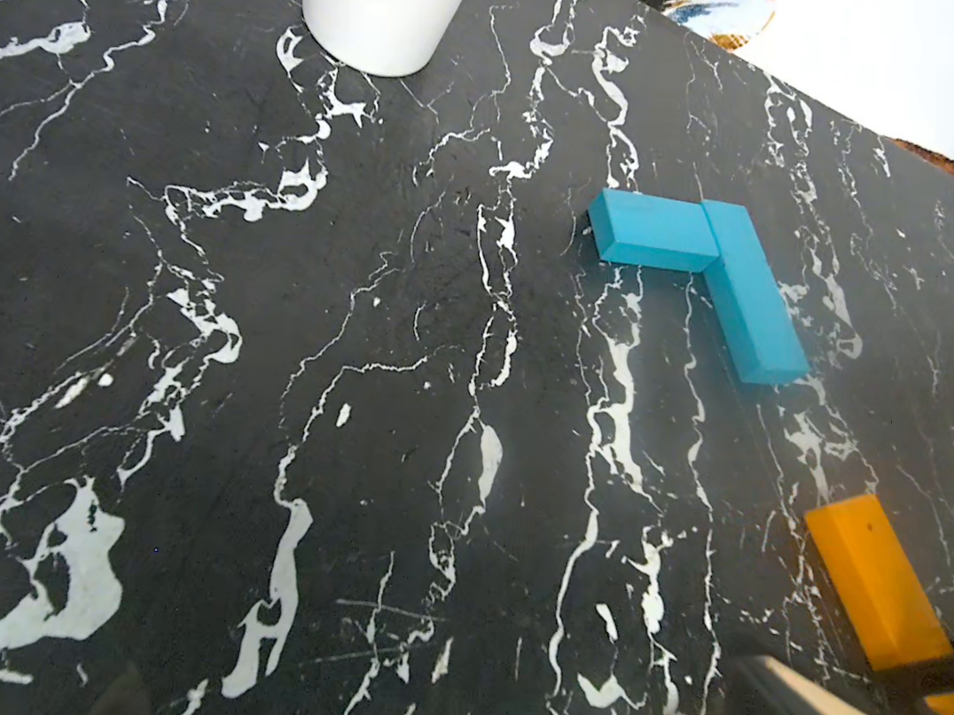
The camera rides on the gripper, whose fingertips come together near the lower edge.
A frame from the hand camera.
Operator: Give me the fingertip distance to the teal block at [763, 344]. Answer in cm.
Robot: Close to 22.9cm.
